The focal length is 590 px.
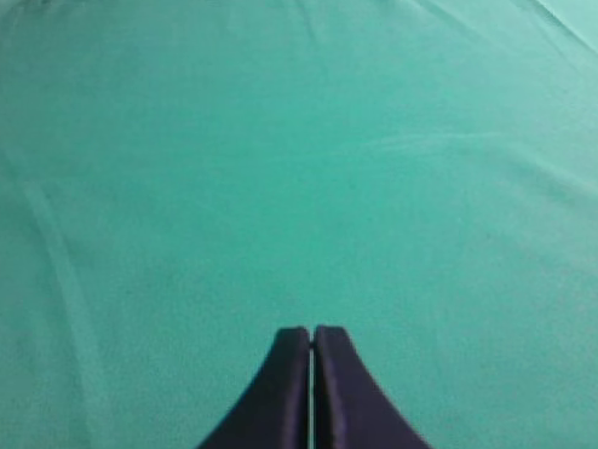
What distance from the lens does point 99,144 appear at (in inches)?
15.64

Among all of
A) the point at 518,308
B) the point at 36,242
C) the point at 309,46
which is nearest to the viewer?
the point at 518,308

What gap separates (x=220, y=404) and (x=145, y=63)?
31.1cm

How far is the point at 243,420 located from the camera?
0.083 meters

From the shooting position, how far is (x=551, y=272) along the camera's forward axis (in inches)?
11.89

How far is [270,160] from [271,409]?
0.301m

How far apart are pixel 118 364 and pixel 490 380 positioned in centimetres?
16.7

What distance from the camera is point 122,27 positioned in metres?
0.518

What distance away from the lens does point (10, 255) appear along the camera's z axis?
1.072ft

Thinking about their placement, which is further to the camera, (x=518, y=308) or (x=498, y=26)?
(x=498, y=26)

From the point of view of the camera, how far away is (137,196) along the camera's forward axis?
35.8cm

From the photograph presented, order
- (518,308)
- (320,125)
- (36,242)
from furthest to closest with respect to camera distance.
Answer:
(320,125) > (36,242) > (518,308)

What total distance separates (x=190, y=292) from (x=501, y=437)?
158 millimetres

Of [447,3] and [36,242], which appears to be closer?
[36,242]

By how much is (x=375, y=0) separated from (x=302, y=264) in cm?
32.3

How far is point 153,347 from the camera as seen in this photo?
28.0 centimetres

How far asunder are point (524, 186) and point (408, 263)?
0.095m

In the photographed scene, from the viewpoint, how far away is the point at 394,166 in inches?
14.56

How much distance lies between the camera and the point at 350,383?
3.67 inches

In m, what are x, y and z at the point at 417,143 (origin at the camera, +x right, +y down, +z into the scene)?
(0.077, -0.053, 0.385)

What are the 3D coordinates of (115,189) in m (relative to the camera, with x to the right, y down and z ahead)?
(-0.112, -0.021, 0.365)

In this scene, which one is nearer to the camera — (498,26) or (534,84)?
(534,84)

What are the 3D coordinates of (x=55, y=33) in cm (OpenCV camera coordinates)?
(-20.8, -16.3, 51.2)
